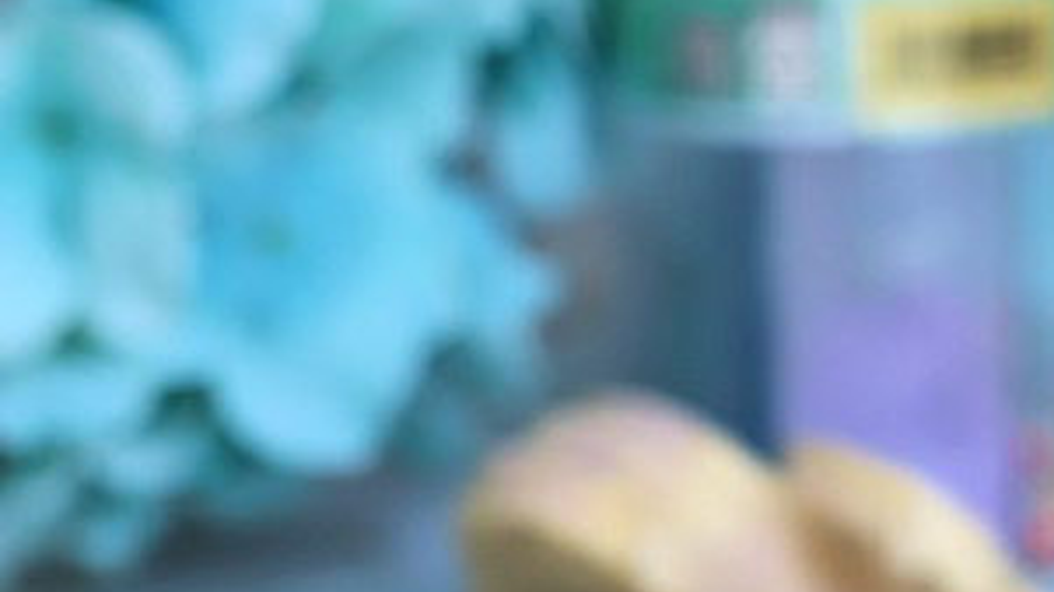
Can you tell if the blue flower petal at <316, 288> is more than 400 mm away from the camera?
(1) No
(2) Yes
2
How far is the spot at pixel <849, 187> from where the picture was taken?
(1) 598 mm
(2) 1064 mm
(3) 337 mm
1
Length of the straight line joining the blue flower petal at <316, 288> and the spot at pixel <733, 8>?
(1) 52 mm
(2) 163 mm
(3) 111 mm
(4) 76 mm
1
what is distance of the spot at pixel <733, 8> to the camera
(1) 934 mm
(2) 588 mm
2
Compute the norm of the vector from the spot at pixel <372, 183> to the spot at pixel <849, 187>.
(1) 49 mm
(2) 32 mm
(3) 14 mm
(4) 21 mm
1
How far off is the spot at pixel <372, 183> from whoever took this picture?
(1) 591 mm
(2) 983 mm
1
The spot at pixel <12, 33> is how far from the camera?
(1) 153 mm
(2) 80 mm
(3) 294 mm
(4) 563 mm
4
